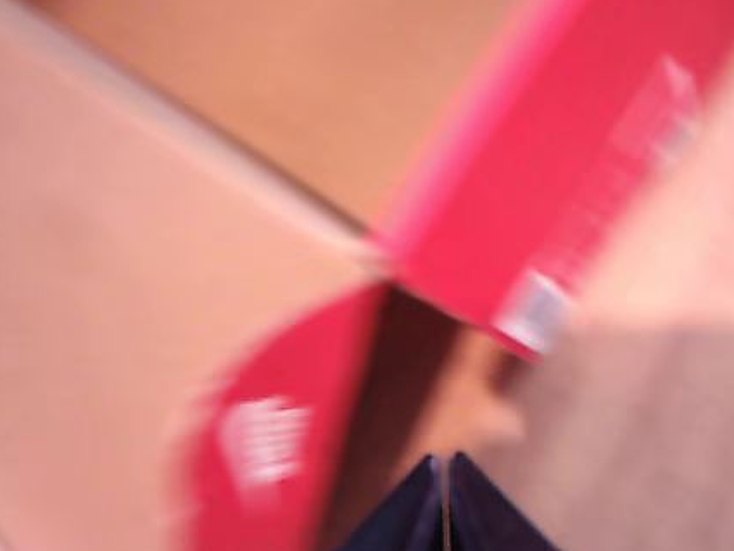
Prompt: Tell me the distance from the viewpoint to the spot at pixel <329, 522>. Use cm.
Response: 27 cm

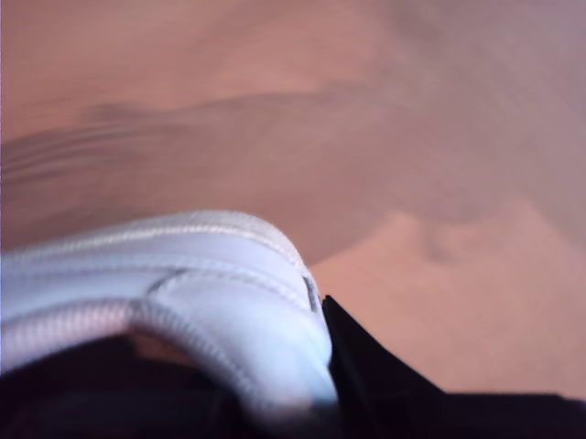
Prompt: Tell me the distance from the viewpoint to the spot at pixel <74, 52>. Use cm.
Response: 21 cm

